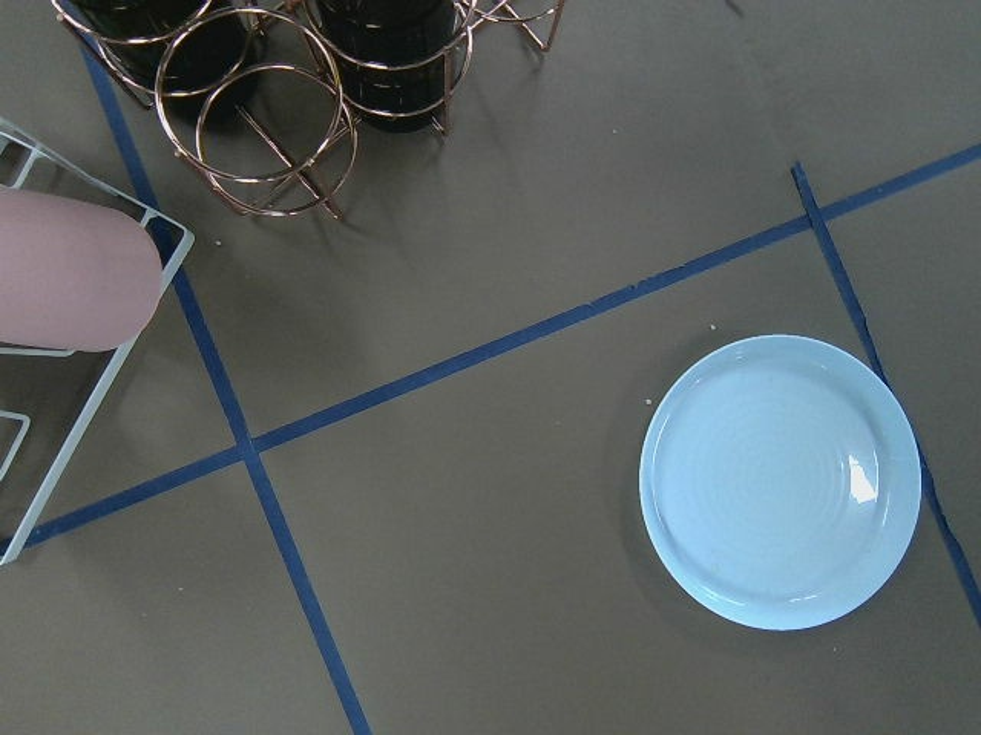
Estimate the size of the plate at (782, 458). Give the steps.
Actual span: about 18.7 cm
Edges: (780, 336), (780, 628)
Span in the image = 628 - 336 = 292 px
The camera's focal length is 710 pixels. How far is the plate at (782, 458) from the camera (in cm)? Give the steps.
Distance from the camera = focal length * actual span / span in the image = 710 * 18.7 / 292 = 45.5 cm
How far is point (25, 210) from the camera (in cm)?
30.1
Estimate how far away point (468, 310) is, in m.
0.455
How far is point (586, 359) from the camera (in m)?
0.461
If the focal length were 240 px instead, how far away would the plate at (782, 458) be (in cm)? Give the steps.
Distance from the camera = focal length * actual span / span in the image = 240 * 18.7 / 292 = 15.4 cm
